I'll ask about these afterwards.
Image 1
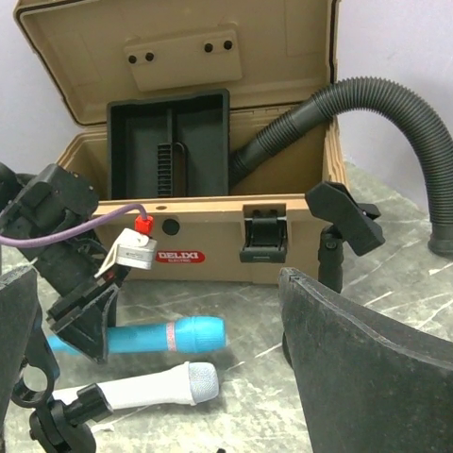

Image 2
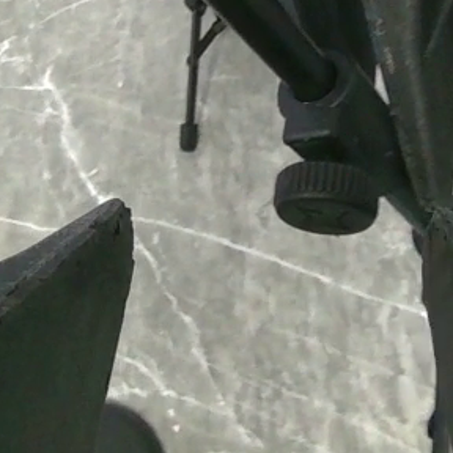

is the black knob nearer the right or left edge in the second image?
right

